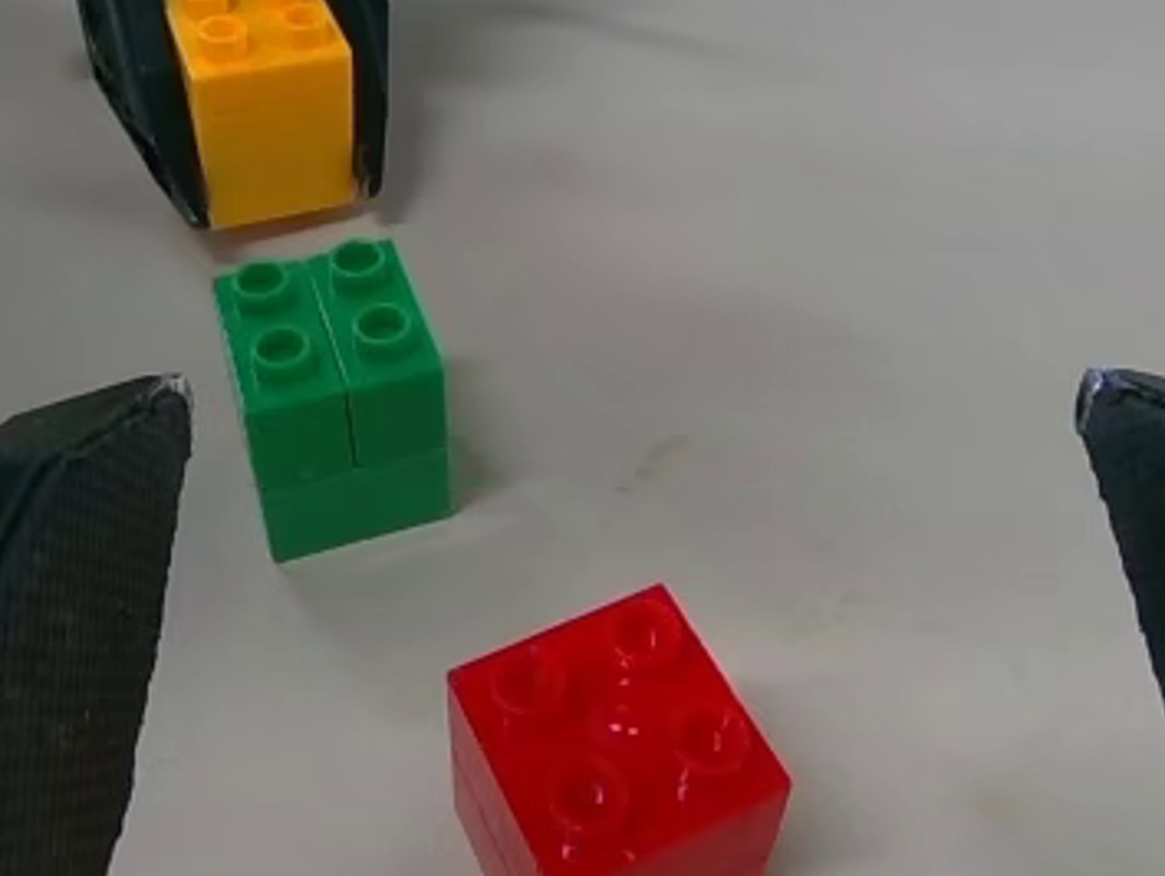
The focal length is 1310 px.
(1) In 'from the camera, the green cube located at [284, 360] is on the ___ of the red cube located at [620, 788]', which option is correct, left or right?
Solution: left
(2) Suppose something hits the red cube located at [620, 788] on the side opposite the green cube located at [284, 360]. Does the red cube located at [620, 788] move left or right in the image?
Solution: left
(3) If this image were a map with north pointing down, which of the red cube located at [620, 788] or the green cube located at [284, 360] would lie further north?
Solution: the red cube
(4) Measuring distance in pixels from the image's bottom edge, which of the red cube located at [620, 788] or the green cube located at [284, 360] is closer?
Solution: the red cube
